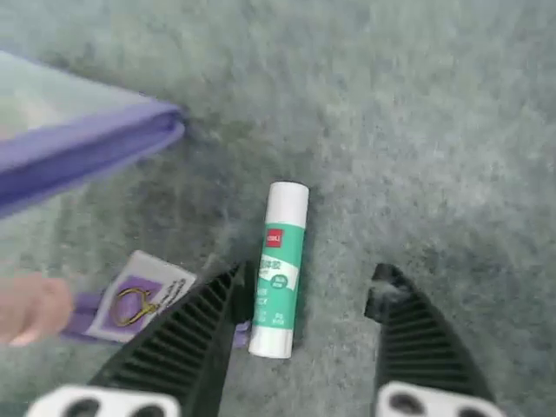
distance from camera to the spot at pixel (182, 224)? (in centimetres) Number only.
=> 21.5
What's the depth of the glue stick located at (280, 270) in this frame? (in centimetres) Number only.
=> 18.0
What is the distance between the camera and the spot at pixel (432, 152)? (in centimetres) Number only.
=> 19.9
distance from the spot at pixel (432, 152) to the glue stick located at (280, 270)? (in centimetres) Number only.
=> 9.8
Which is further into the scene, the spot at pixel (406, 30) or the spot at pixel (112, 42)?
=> spot at pixel (112, 42)
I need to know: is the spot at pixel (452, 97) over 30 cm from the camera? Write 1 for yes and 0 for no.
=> 0
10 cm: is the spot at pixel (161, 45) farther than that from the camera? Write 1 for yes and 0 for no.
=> 1
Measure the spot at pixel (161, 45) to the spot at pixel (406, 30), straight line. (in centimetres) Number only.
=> 15.2
